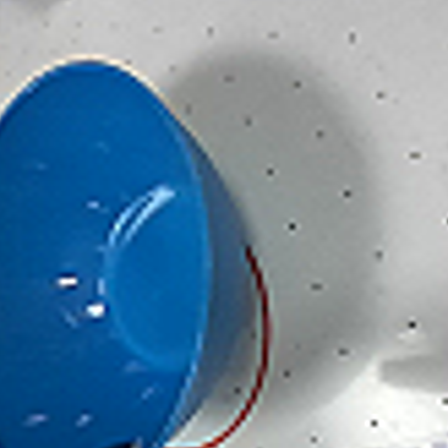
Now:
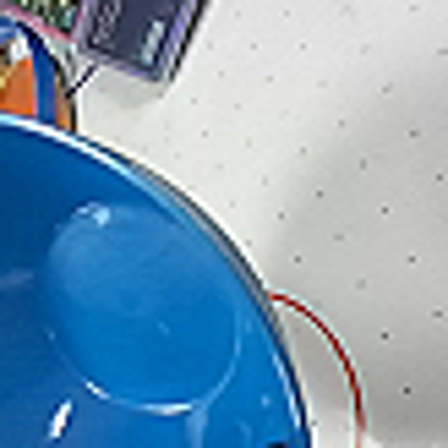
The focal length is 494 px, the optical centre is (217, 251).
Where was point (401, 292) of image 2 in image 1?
[312, 174]
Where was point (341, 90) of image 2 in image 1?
out of view
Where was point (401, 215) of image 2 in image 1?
[313, 86]
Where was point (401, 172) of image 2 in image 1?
[313, 36]
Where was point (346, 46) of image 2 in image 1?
out of view
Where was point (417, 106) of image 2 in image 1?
out of view
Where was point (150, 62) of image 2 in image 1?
out of view
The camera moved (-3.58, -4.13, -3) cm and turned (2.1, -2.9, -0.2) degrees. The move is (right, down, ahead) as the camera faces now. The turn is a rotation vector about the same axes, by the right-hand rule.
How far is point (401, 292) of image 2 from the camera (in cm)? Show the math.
Same point in image 1: (312, 174)
Lens distortion: small
With the camera's turn undone = (312, 174) rotated by (-2.1, 2.9, 0.2) degrees = (338, 192)
Parallax in y = 192 - 292 = -100 px
Pixels from centre = 192 - 251 = -59 px
Depth = (focal length * move down - pixels from centre * move ahead) / parallax = (494 * (-4.13) - (-59) * (-3)) / (-100) = (-2040.22 - 177) / (-100) = -2217.22 / (-100) = 22.2 cm
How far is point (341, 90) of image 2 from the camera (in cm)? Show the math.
Same point in image 1: out of view, so can't triangulate
Depth ≈ 24.9 cm
